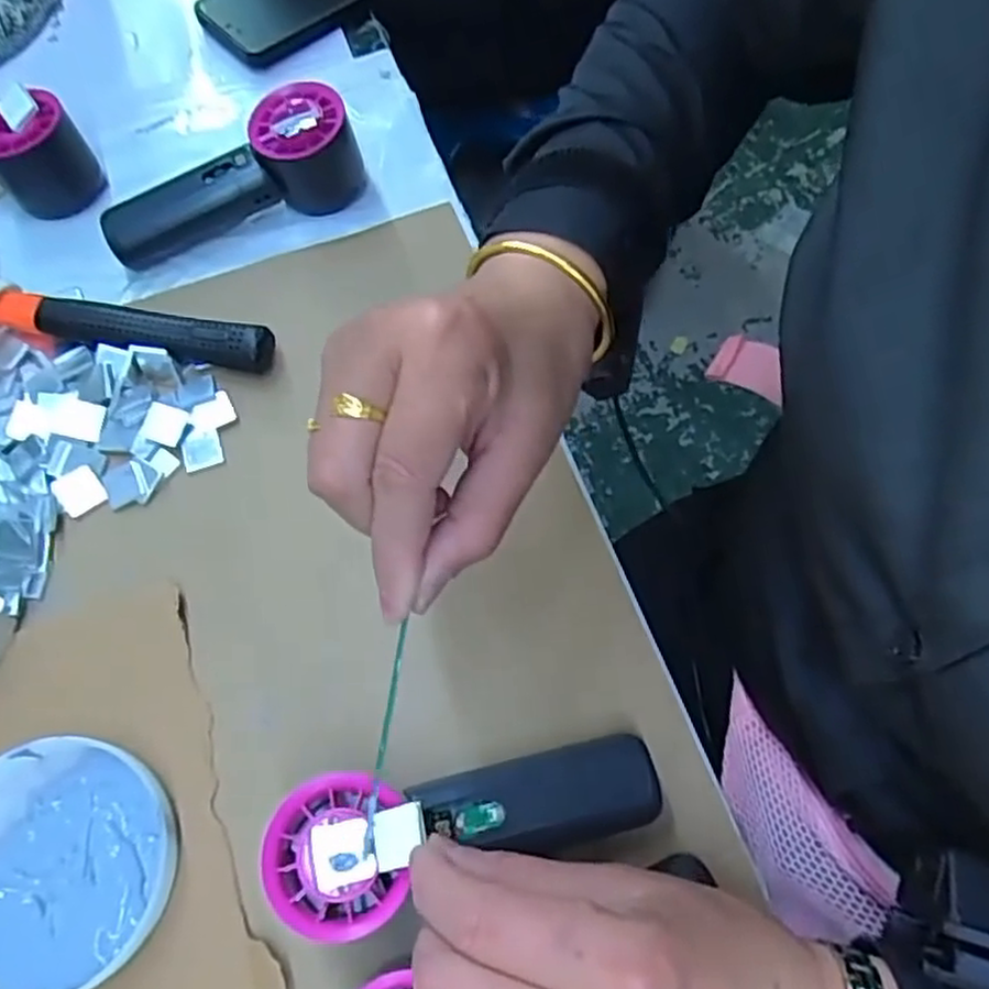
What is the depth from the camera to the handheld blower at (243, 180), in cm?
47.7
